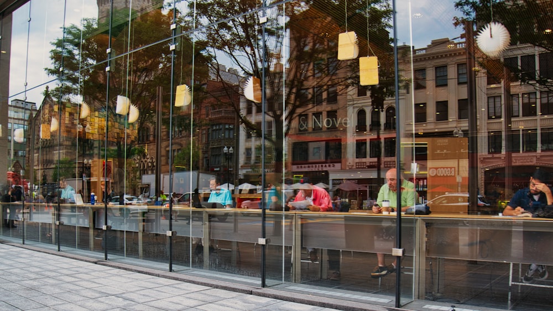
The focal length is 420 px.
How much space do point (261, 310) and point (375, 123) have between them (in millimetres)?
13352

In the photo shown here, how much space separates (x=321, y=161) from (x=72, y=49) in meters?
9.99

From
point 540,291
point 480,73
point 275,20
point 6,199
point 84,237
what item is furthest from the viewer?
point 480,73

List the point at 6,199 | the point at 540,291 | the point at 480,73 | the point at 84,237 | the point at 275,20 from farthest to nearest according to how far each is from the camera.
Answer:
the point at 480,73
the point at 6,199
the point at 84,237
the point at 275,20
the point at 540,291

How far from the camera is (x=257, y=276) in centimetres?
660

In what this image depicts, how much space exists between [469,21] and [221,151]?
754 centimetres

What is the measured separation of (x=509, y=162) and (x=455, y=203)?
4.99 m

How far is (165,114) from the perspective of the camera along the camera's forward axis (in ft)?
28.2

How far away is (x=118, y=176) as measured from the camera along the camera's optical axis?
9445 millimetres

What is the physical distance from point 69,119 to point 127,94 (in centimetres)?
254

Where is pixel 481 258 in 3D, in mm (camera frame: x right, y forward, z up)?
(2405, 4938, -1207)

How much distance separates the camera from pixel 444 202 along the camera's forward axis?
1512 cm

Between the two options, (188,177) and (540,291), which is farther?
(188,177)

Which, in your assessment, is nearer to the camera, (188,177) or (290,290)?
(290,290)

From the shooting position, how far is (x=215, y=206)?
25.5ft

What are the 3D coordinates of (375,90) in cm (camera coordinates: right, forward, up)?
(310, 1325, 204)

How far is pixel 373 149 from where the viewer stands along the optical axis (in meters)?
18.1

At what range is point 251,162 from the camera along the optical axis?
9.80 meters

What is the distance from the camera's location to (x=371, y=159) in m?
17.8

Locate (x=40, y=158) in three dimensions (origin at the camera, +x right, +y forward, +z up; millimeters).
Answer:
(-6779, 12125, -87)

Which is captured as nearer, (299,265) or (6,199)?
(299,265)

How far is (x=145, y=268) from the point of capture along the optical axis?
7582 millimetres

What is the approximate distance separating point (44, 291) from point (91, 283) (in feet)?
2.54
